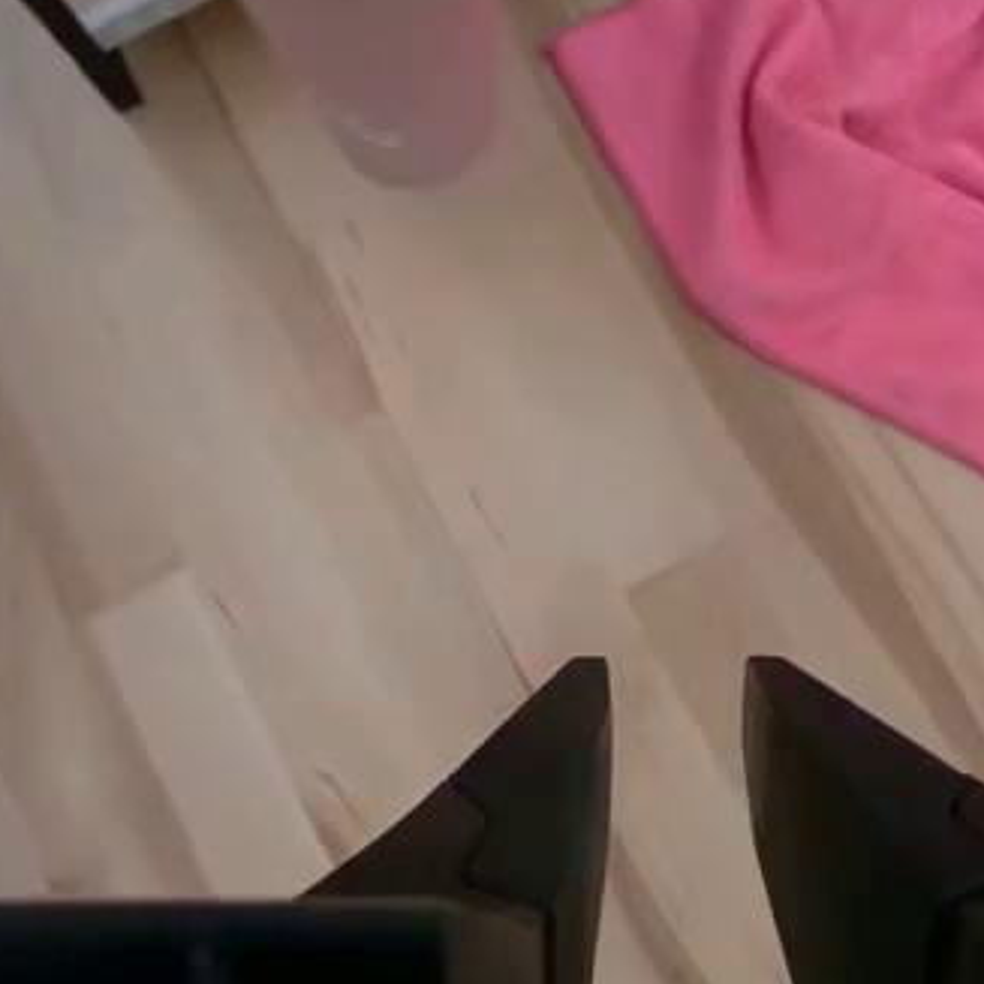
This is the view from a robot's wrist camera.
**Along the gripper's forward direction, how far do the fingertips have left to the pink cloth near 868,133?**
Along the gripper's pointing direction, the pink cloth near 868,133 lies ahead of the fingertips by 0.307 m.

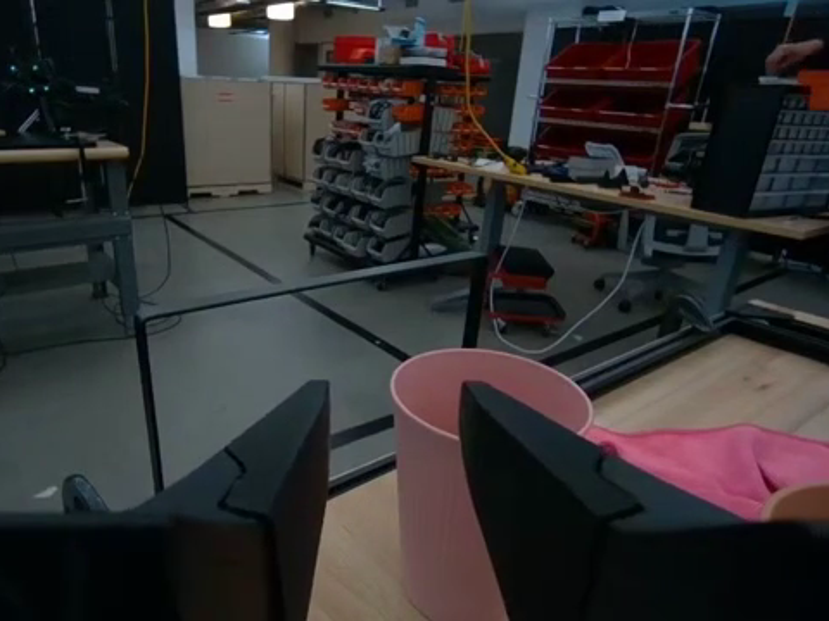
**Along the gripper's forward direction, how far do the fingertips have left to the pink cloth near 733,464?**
Along the gripper's pointing direction, the pink cloth near 733,464 lies ahead of the fingertips by 0.268 m.

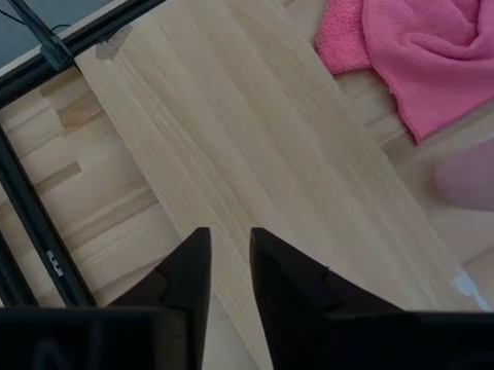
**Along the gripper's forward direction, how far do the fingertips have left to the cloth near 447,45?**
Along the gripper's pointing direction, the cloth near 447,45 lies ahead of the fingertips by 0.254 m.

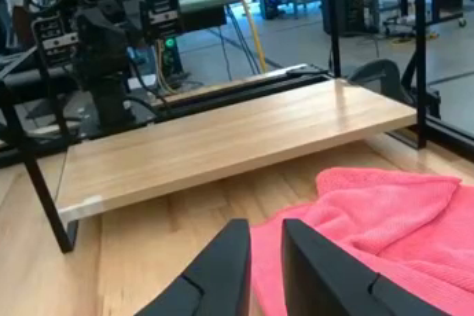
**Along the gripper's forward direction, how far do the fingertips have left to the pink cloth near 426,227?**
Along the gripper's pointing direction, the pink cloth near 426,227 lies ahead of the fingertips by 0.225 m.

